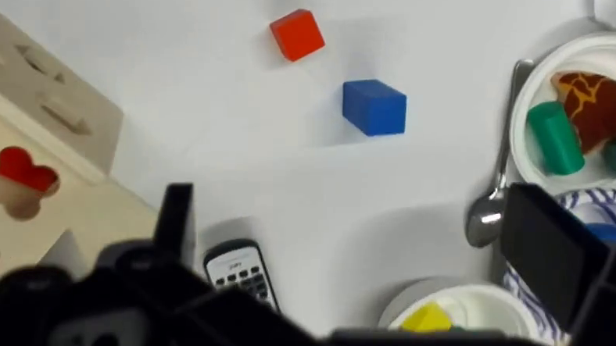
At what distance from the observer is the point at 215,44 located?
440 mm

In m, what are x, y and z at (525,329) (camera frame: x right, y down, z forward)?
(0.193, 0.141, 0.555)

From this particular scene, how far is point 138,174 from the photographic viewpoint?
461 mm

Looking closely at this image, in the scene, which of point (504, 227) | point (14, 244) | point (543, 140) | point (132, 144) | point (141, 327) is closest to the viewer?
point (141, 327)

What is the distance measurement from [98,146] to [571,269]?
27.9 cm

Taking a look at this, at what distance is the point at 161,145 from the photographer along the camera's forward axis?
0.457m

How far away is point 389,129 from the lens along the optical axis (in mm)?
427

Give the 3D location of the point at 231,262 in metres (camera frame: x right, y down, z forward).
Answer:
(-0.067, 0.078, 0.501)

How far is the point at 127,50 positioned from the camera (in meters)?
0.424

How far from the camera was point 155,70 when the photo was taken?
435 mm

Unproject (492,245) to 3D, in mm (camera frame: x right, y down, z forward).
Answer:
(170, 67, 567)

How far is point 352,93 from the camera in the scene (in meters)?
0.460

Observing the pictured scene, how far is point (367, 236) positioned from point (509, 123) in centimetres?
15.6

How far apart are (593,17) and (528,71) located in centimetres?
7.0

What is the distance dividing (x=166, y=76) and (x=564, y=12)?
1.101 feet

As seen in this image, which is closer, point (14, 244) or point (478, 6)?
point (14, 244)

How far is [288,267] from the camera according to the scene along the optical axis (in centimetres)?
52.6

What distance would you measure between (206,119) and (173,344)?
374 millimetres

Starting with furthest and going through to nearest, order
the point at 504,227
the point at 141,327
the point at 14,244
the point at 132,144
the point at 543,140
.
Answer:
the point at 543,140 > the point at 132,144 > the point at 14,244 > the point at 504,227 > the point at 141,327

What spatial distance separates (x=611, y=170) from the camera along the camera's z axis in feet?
1.834

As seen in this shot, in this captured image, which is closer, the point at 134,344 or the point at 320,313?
the point at 134,344

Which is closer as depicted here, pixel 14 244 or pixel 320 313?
pixel 14 244

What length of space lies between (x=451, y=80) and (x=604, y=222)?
0.192m
